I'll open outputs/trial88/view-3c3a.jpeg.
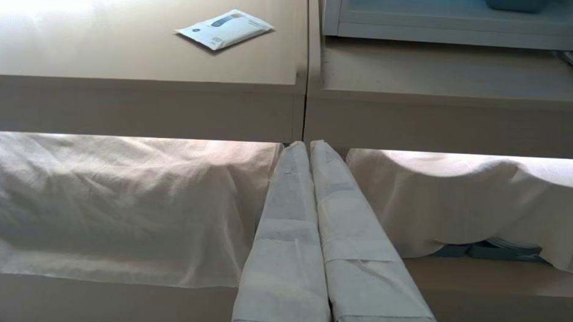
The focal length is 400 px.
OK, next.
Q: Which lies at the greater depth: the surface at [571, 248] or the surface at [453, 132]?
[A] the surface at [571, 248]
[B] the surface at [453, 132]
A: A
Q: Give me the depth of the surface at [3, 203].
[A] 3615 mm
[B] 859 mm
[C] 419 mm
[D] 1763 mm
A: B
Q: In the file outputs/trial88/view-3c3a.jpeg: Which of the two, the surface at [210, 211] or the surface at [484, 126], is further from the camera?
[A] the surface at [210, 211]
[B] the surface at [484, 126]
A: A
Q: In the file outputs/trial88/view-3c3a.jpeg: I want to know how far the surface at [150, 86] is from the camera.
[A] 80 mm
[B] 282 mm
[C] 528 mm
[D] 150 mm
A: C
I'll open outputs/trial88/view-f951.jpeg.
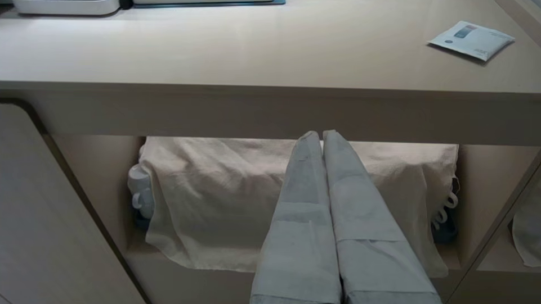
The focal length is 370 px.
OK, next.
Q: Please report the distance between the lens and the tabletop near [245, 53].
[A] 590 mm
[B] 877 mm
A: A
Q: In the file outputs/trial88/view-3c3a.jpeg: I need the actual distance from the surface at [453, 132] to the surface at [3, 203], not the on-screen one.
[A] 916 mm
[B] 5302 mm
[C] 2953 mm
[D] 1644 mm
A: A
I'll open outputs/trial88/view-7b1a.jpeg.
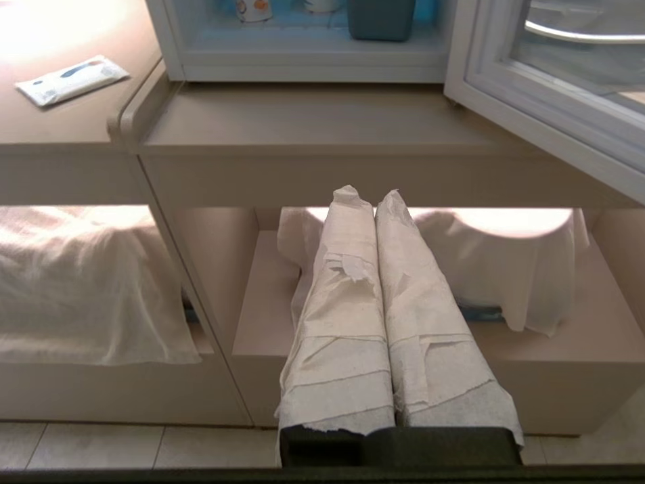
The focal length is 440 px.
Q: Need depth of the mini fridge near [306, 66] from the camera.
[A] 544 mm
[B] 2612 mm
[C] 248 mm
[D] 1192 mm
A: A
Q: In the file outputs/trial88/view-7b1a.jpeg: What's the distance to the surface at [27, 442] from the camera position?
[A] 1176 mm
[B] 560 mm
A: A
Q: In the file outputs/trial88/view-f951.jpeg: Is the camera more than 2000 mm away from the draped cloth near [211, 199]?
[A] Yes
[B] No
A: B
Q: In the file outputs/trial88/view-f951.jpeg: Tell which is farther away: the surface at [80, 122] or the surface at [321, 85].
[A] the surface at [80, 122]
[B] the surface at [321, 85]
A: A
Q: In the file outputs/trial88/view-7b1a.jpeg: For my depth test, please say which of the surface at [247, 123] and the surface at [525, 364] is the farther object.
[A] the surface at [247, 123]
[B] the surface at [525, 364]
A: B
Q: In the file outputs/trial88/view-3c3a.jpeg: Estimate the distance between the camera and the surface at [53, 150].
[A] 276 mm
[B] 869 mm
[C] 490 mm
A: B
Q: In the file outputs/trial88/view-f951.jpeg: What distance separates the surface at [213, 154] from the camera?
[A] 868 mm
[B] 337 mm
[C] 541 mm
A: A
